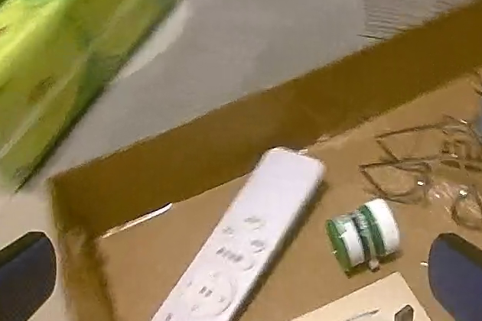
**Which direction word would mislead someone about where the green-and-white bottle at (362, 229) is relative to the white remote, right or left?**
Left.

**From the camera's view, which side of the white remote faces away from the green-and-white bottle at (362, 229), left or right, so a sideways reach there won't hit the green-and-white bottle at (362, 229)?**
Left.

